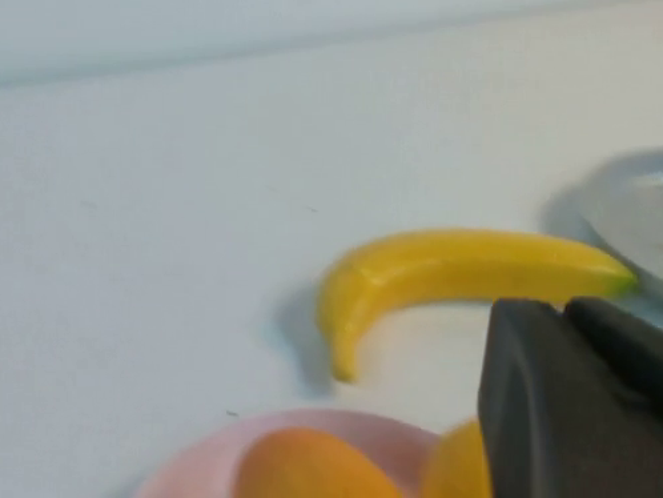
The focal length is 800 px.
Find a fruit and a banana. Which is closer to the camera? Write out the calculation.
Fruit: at (298, 461), depth ≈ 28.8 cm
Banana: at (426, 265), depth ≈ 44.1 cm
Comparison: 28.8 < 44.1
Answer: fruit
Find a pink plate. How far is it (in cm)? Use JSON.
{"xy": [201, 472], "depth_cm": 34.8}
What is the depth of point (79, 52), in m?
0.756
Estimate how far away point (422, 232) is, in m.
0.469
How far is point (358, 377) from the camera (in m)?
0.411
